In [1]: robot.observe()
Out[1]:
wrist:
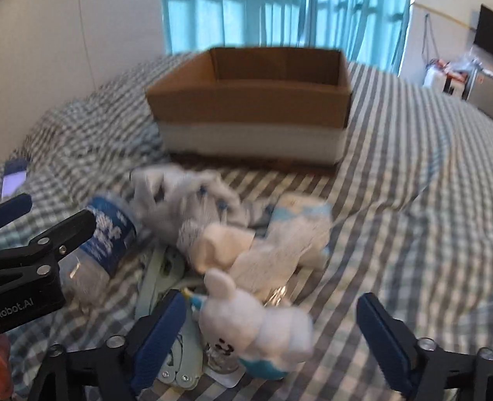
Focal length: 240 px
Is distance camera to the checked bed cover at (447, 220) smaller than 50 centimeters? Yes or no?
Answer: Yes.
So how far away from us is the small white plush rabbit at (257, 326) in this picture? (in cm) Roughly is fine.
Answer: Estimated at 10 centimeters.
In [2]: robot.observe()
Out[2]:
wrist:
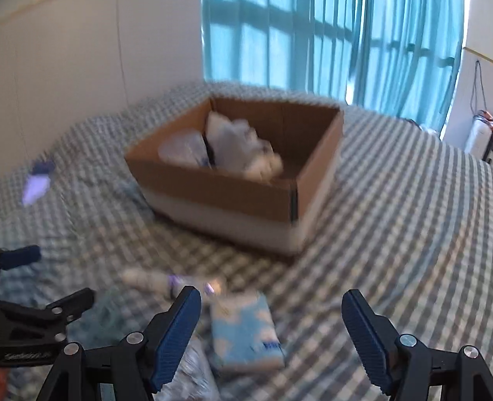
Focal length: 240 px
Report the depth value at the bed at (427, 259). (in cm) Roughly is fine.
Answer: 20 centimeters from the camera.
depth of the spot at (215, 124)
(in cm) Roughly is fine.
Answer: Roughly 36 centimeters.
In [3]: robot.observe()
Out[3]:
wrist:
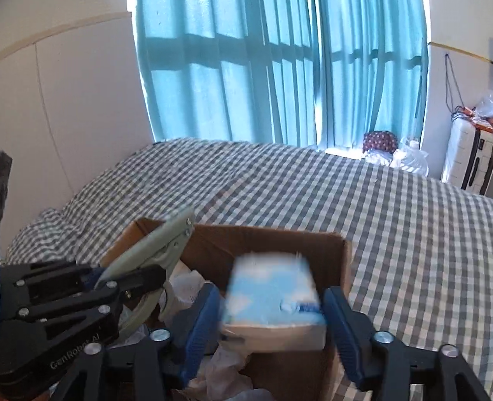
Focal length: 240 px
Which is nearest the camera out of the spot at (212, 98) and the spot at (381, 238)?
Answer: Going with the spot at (381, 238).
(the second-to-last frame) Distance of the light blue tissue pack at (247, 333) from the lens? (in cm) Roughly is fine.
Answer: Roughly 17 centimeters.
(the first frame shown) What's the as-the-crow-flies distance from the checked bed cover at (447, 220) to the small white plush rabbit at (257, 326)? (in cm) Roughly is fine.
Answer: Just about 22 centimeters.
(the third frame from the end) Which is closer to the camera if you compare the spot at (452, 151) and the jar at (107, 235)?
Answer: The closer one is the jar at (107, 235).
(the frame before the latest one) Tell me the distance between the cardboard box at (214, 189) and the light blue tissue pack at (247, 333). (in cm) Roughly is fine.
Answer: It comes to 12 centimeters.
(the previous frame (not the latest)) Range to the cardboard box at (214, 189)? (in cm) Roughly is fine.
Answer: I'd estimate 21 centimeters.
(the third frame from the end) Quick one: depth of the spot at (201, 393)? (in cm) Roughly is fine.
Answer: Maybe 11 centimeters.
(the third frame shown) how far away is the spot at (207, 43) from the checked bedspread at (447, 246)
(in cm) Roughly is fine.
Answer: About 109 centimeters, straight-line.
